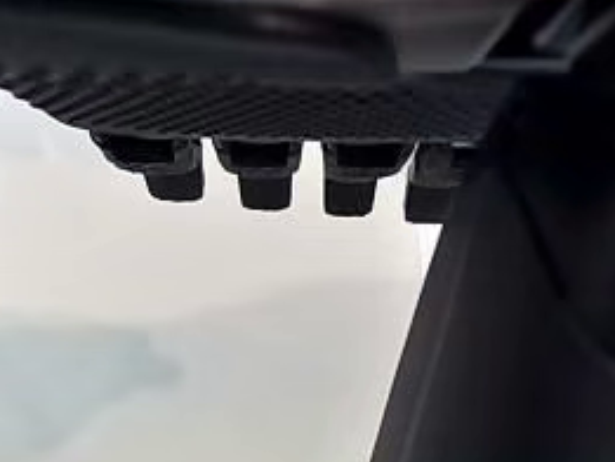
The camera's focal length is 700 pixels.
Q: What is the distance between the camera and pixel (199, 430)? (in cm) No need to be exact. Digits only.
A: 27
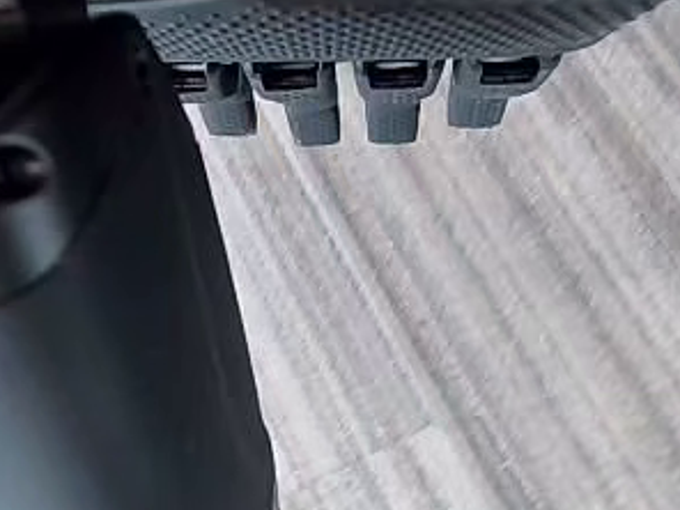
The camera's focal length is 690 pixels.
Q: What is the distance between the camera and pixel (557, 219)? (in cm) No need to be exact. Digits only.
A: 59
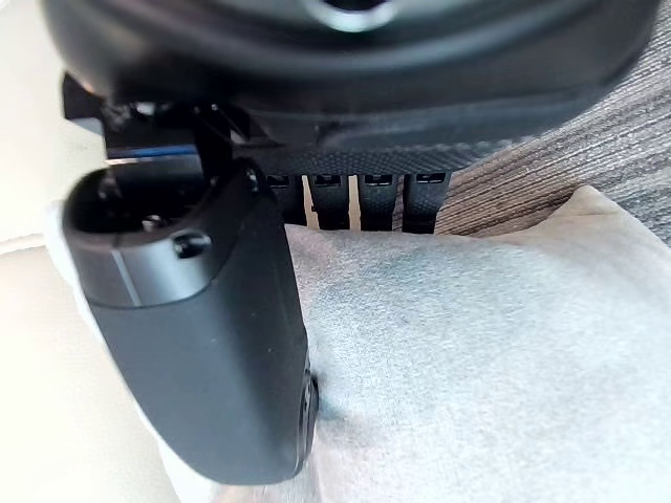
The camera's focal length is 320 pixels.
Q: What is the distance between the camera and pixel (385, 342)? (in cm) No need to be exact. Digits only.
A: 8
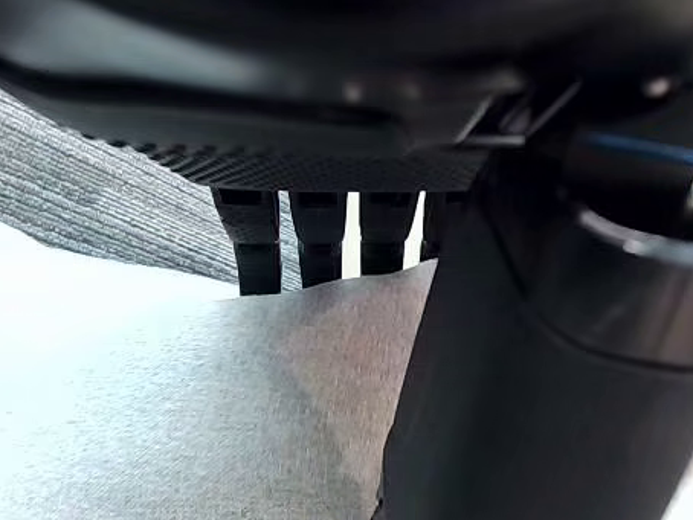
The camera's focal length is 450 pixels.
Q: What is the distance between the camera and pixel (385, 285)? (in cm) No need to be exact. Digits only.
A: 14
